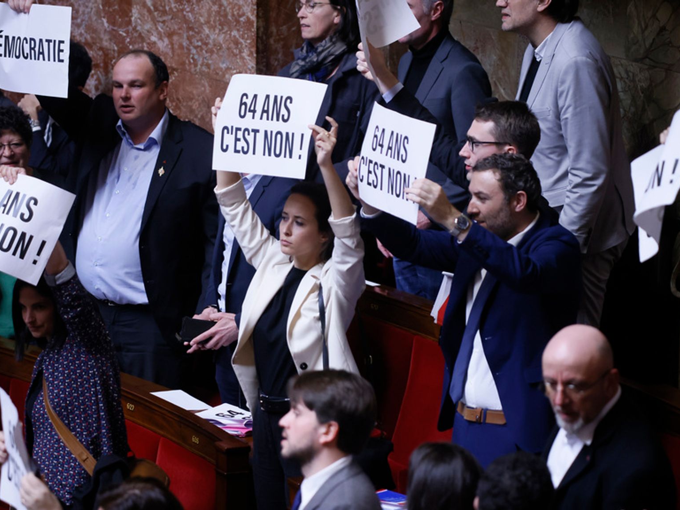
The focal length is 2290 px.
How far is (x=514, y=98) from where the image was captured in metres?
12.6

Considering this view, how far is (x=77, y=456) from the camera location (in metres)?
7.21

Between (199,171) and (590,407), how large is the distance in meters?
4.57

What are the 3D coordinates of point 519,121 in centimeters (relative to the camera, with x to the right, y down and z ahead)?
(59, -44, 753)

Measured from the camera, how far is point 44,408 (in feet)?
24.3

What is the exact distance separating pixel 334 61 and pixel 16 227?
2244mm

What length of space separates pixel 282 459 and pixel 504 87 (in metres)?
5.13

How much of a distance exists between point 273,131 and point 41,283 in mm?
1024

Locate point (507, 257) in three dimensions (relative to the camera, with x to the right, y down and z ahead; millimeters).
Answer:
(475, 8, 6515)

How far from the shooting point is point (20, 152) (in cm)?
1034

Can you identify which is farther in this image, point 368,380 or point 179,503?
point 368,380

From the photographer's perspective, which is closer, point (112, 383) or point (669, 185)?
point (669, 185)

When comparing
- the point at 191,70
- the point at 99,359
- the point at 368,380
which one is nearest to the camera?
the point at 99,359

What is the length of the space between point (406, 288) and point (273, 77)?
8.07 feet

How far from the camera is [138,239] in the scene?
9.98m

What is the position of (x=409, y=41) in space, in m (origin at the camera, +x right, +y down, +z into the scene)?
(0.29, -0.90, 9.65)

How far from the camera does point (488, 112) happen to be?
768 centimetres

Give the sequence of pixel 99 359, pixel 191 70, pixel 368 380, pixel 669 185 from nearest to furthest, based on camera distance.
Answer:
pixel 669 185, pixel 99 359, pixel 368 380, pixel 191 70

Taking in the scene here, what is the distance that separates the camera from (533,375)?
676 cm

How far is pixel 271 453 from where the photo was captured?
8030 mm

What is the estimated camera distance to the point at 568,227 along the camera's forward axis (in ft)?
27.0

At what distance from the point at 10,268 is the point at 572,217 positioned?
2.02m
